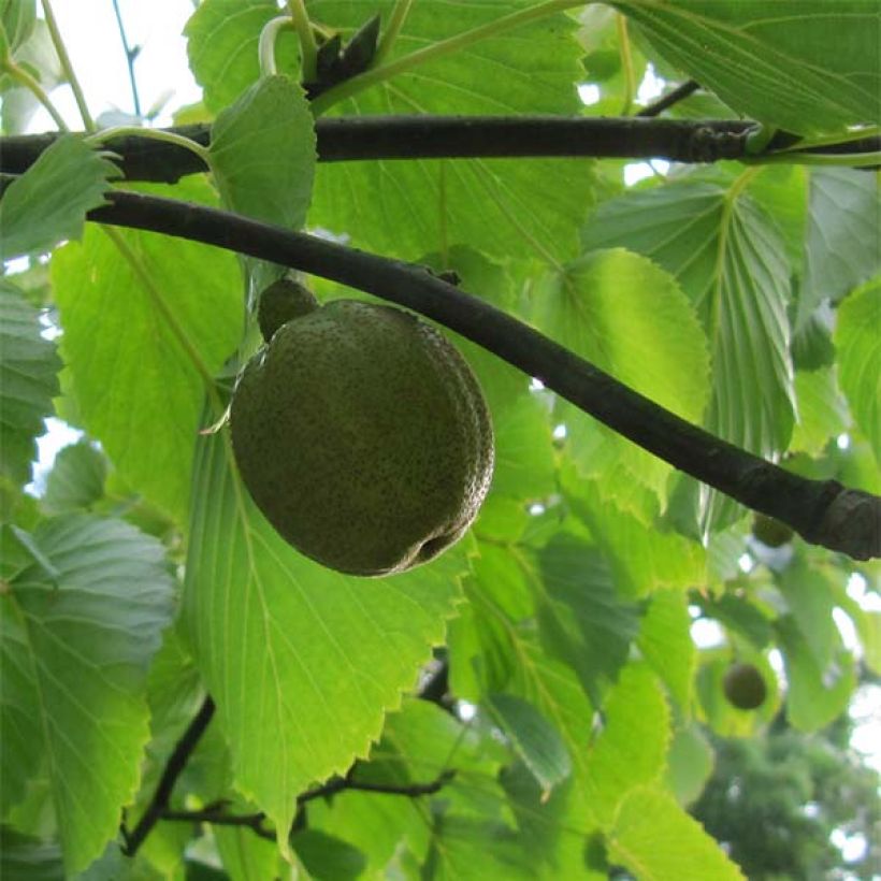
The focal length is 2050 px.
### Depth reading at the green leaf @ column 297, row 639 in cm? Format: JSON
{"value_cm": 33.0}

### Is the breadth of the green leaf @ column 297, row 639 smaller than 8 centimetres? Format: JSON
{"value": true}

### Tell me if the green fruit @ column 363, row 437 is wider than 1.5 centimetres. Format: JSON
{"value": true}

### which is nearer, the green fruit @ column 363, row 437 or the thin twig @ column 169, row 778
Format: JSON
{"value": "green fruit"}

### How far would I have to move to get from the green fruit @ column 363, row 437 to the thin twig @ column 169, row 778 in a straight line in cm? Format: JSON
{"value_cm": 16.5}

